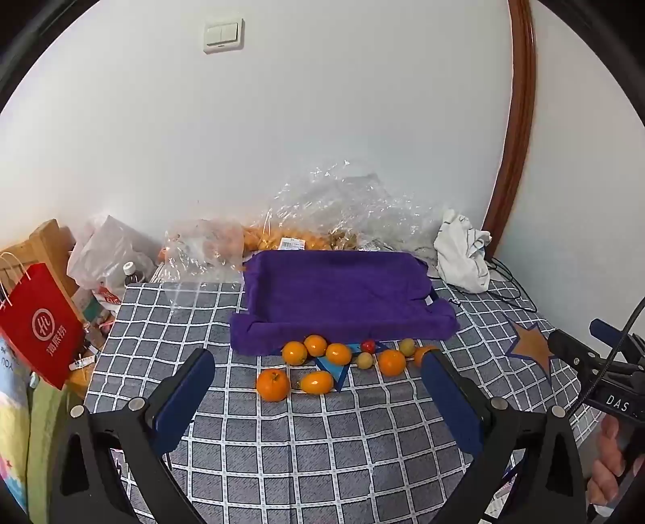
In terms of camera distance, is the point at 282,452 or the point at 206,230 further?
the point at 206,230

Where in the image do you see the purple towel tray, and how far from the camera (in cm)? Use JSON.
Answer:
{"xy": [343, 298], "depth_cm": 44.9}

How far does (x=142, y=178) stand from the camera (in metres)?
0.487

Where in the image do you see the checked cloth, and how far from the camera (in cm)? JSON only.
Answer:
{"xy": [322, 435], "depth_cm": 24.8}

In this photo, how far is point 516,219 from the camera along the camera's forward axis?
22.45 inches

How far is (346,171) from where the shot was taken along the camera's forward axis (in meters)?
0.554

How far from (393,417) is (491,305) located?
362 mm

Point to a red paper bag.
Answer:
(40, 327)

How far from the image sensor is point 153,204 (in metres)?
0.535

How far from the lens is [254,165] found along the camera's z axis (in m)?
0.522

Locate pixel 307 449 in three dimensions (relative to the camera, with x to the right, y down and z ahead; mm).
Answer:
(-12, 192, 233)

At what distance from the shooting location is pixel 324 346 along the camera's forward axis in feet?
1.118

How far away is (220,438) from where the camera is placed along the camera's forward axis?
9.11 inches

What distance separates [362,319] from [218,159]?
0.473m

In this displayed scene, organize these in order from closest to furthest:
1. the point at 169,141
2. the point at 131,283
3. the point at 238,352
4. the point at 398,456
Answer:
1. the point at 398,456
2. the point at 238,352
3. the point at 131,283
4. the point at 169,141

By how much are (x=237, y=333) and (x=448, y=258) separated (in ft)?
1.520

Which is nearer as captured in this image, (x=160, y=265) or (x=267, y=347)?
(x=267, y=347)

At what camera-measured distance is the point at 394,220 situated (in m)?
0.593

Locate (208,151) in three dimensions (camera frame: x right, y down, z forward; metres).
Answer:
(-0.256, -0.299, 0.484)

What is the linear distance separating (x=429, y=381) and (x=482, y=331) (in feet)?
1.301
